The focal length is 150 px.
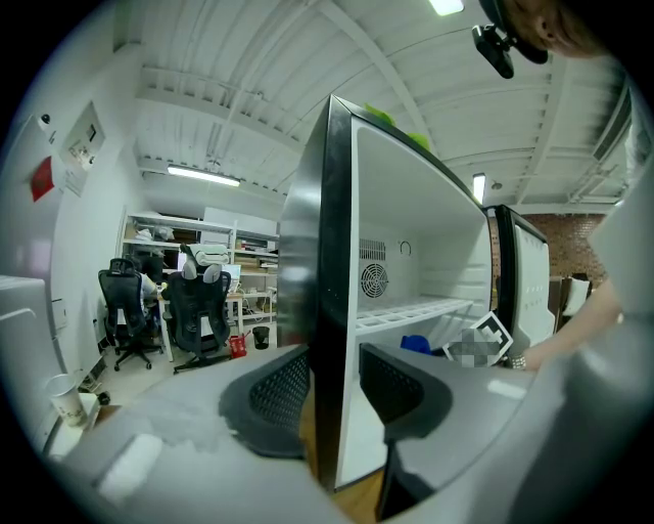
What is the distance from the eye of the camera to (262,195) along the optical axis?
3.16 meters

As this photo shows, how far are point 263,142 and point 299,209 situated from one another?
104.70 inches

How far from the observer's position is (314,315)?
10.3cm

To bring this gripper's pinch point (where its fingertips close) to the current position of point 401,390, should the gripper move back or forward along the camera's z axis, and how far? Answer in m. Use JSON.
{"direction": "back", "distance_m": 0.051}

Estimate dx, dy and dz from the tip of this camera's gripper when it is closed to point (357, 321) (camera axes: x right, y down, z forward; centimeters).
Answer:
(2.0, 1.2, 6.4)

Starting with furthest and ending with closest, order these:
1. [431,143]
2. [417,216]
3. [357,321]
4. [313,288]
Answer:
[431,143] > [417,216] > [357,321] > [313,288]

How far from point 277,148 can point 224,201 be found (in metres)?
2.11

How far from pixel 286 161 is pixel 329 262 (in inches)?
116.32

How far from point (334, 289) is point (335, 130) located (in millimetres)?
122

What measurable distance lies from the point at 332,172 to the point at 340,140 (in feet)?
0.11

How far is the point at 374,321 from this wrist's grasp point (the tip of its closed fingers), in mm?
77

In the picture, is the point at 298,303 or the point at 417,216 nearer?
the point at 298,303

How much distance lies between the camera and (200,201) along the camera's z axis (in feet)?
9.59

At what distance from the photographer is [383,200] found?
9.63 inches

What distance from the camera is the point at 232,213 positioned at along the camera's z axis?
11.403ft

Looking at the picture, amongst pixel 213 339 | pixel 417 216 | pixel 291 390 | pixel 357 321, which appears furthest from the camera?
pixel 213 339

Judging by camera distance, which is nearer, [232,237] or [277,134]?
[277,134]

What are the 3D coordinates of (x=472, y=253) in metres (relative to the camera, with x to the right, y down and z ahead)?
(0.330, -0.031, 0.291)

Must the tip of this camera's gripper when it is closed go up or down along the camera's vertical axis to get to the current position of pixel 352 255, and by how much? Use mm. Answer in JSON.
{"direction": "up", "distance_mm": 61}

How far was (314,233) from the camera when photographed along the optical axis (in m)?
0.11

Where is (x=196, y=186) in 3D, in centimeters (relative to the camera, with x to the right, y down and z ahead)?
(-295.1, -172.4, 248.3)

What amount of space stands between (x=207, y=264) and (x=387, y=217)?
124.1cm

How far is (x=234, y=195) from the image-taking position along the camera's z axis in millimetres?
3051

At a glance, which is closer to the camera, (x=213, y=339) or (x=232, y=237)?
(x=213, y=339)

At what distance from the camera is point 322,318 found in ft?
0.34

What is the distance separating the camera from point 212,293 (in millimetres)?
1062

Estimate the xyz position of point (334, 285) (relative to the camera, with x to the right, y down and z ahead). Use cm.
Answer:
(0.1, 1.2, 9.5)
